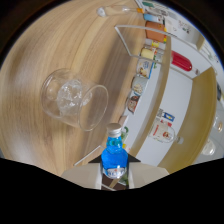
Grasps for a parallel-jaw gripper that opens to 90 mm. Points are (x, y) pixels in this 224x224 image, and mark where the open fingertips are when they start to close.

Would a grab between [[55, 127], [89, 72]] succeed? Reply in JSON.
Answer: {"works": true}

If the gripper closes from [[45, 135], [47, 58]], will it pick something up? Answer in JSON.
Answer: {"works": false, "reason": "misses"}

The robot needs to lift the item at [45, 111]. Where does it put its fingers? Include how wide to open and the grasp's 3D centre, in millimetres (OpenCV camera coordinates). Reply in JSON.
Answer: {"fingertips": [[64, 128], [88, 71]], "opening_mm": 86, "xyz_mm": [-50, -17, 108]}

